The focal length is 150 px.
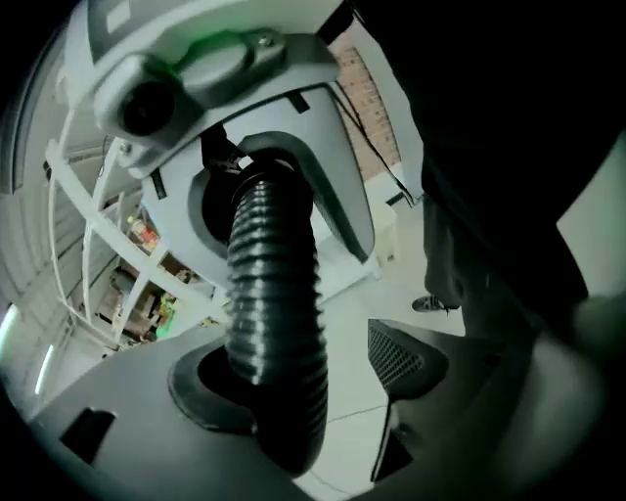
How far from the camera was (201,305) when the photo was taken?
0.730 m

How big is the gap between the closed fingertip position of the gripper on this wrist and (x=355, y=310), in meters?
0.946

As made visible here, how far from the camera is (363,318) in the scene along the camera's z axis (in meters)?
0.882

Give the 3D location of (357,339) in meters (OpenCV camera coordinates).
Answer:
(0.266, 0.554, 0.817)

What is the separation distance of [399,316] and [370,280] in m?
0.326

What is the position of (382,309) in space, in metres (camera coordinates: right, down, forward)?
(0.434, 0.382, 0.853)

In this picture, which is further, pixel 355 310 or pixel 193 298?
pixel 355 310

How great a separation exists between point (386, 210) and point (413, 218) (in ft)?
1.925

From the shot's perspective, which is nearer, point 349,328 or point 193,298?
point 193,298

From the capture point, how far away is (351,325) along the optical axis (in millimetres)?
890

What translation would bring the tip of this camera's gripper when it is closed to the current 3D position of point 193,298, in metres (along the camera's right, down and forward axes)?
(-0.702, 0.231, 0.580)

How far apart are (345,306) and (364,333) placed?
0.226m

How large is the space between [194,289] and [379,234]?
1.114m

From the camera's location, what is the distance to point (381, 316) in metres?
0.830

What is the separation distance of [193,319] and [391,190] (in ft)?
6.630

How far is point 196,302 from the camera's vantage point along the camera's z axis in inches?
27.97

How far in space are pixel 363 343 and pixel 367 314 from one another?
186mm

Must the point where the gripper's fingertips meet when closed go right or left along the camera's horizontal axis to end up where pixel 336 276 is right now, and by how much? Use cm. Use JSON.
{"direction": "right", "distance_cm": 14.5}

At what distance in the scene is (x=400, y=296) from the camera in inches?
33.22

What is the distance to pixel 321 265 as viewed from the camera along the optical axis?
110.9 centimetres

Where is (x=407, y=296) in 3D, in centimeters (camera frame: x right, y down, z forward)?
(58.4, 29.9, 82.1)

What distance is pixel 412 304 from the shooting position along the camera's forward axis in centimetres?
77.5

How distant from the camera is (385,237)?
86.2 centimetres
